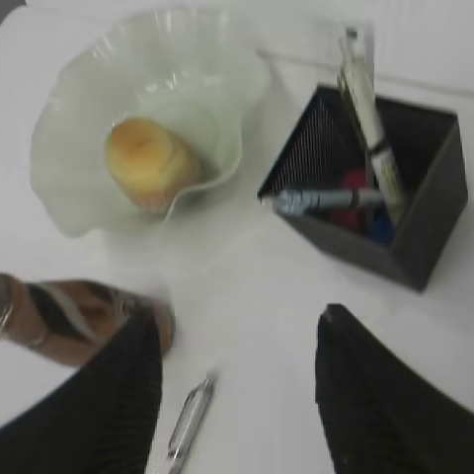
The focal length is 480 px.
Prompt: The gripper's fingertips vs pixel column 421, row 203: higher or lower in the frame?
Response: lower

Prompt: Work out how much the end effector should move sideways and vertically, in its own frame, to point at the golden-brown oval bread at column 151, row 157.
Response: left: 2.1 in, then down: 1.0 in

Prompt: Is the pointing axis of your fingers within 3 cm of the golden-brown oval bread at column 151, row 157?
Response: no

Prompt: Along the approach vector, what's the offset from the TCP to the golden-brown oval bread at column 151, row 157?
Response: 8.7 in

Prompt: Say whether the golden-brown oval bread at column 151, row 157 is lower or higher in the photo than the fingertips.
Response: higher

